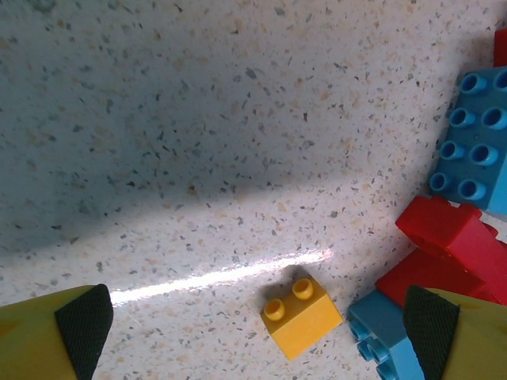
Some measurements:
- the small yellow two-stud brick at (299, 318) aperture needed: 31 mm
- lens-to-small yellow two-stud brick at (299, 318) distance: 136 mm
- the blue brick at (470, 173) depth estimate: 140 mm
